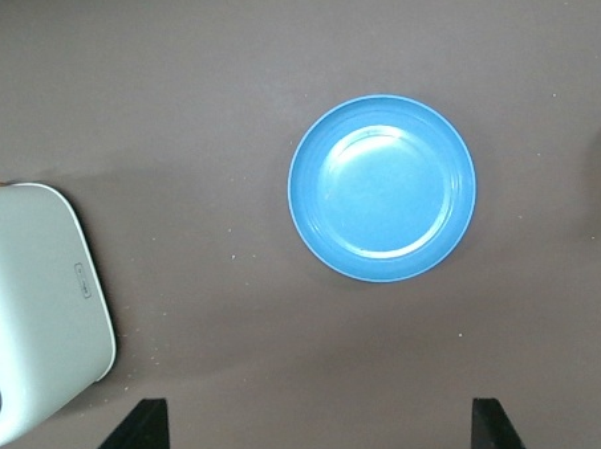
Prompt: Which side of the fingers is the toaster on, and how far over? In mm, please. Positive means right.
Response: -270

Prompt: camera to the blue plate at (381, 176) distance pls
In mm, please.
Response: 556

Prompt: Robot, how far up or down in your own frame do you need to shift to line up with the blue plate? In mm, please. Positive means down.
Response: -69

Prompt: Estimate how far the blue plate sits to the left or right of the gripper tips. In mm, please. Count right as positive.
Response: 39

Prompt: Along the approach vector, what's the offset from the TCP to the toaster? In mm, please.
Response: 258

